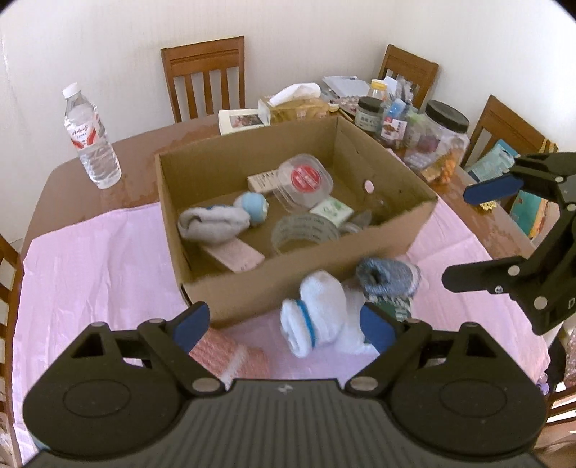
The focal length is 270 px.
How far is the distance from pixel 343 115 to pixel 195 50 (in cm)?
82.4

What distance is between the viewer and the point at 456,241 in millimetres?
375

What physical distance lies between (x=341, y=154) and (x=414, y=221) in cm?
20.1

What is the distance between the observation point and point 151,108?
3.571 ft

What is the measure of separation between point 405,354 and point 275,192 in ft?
1.146

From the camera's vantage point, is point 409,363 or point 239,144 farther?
point 239,144

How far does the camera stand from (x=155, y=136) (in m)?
0.563

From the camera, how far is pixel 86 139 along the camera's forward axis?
0.348 metres

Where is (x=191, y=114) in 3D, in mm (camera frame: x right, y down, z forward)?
(-456, -625, 1149)

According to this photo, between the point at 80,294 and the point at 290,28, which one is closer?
the point at 80,294

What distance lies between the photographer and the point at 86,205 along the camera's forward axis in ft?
1.334

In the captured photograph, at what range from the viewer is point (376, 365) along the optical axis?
0.066 metres

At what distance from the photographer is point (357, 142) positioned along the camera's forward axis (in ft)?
1.243

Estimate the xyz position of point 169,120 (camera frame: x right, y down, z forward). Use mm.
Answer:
(-589, -622, 1175)

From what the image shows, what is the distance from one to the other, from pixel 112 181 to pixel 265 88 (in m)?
1.086

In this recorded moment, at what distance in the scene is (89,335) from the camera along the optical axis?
71mm

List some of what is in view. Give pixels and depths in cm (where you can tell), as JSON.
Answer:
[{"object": "blue band", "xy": [307, 320]}, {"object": "tape roll", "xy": [306, 234], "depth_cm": 35.7}, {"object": "pink sock", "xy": [230, 356], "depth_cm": 23.1}, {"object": "pink cloth", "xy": [90, 274], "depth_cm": 30.9}, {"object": "tissue pack", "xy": [295, 101], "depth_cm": 49.6}, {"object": "blue-grey sock", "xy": [389, 277], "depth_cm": 25.6}]

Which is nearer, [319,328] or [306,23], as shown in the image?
[319,328]
